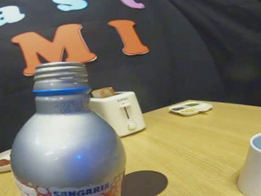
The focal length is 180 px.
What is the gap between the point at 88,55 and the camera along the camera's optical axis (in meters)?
0.710

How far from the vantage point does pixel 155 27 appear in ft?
2.595

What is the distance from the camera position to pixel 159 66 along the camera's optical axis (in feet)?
2.622

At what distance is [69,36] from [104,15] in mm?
192

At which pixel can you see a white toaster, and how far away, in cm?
[119, 112], 50.3 cm

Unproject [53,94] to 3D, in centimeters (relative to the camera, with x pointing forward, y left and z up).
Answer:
(8.1, 3.6, 0.3)

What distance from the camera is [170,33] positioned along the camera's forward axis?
2.614ft

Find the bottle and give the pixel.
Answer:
[69, 161]

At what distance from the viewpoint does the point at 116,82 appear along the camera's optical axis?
747 millimetres

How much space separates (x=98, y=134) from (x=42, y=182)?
38 millimetres

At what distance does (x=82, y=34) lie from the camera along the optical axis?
27.56 inches

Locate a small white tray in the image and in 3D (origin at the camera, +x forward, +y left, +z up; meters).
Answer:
(191, 107), at (0.584, -0.201, -0.025)

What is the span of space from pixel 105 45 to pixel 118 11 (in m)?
0.206

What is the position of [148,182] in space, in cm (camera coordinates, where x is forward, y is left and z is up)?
(25.1, -3.5, -13.9)

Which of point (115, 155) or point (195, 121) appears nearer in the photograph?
point (115, 155)

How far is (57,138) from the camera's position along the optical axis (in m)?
0.075

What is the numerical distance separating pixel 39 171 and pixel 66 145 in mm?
19

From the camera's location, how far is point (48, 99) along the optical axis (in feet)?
0.268

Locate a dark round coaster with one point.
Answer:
(144, 184)

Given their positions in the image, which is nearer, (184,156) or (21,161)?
(21,161)

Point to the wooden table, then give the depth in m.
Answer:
(211, 134), 0.375 m

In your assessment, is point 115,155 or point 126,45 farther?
point 126,45
